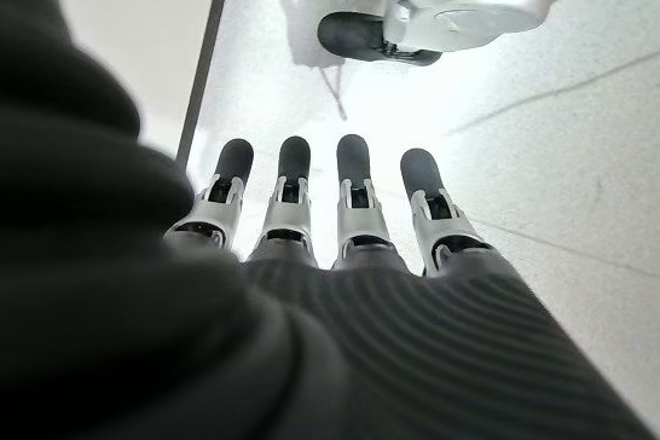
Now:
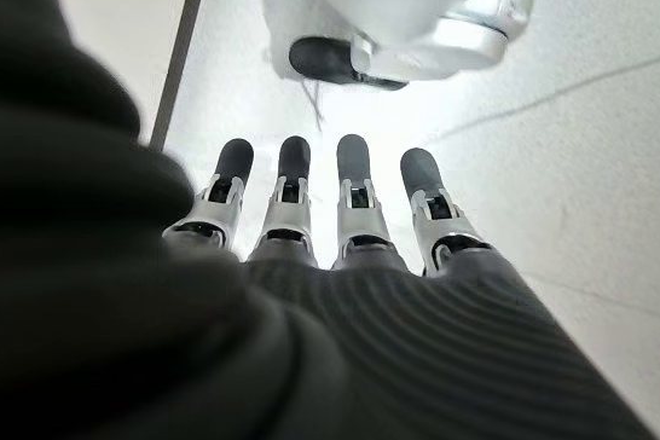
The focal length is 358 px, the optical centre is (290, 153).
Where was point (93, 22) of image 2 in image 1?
[135, 5]
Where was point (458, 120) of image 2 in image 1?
[491, 93]
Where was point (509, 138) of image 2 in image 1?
[543, 110]
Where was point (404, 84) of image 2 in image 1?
[438, 55]
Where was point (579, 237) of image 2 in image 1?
[614, 210]
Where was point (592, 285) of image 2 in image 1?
[626, 258]
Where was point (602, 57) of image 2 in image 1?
[643, 25]
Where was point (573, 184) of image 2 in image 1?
[609, 156]
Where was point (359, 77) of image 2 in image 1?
[389, 53]
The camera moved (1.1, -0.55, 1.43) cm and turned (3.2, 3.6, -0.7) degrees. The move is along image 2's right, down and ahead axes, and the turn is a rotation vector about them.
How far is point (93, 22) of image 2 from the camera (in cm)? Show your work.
Same point in image 1: (135, 5)
Lens distortion: small
With the camera's turn undone = (135, 5) rotated by (-3.2, -3.6, 0.7) degrees = (113, 22)
Disparity in x = 113 - 93 = 20 px
Pixels from centre = 113 - 290 = -177 px
Depth = (focal length * move right - pixels from centre * move ahead) / disparity = (358 * 1.1 - (-177) * 1.43) / 20 = (393.8 - (-253.11)) / 20 = 646.91 / 20 = 32.3 cm
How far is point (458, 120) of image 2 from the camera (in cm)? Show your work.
Same point in image 1: (491, 93)
Lens distortion: small
With the camera's turn undone = (491, 93) rotated by (-3.2, -3.6, 0.7) degrees = (462, 117)
Disparity in x = 462 - 458 = 4 px, too small to triangulate
Depth by eye ≈ 49.2 cm
